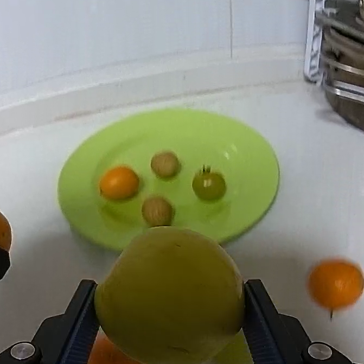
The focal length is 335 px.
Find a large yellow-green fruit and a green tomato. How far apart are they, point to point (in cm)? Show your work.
Large yellow-green fruit: pixel (170, 300), depth ≈ 9.5 cm
Green tomato: pixel (209, 186), depth ≈ 29.6 cm
Gap across the image ≈ 5.2 cm
Depth gap = 29.6 - 9.5 = 20.1 cm
Straight-line distance = sqrt(gap across the image^2 + depth gap^2) = sqrt(5.2^2 + 20.1^2) = 20.8 cm
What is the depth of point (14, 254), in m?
0.290
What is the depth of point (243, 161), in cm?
34.0
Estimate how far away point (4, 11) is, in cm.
35.9
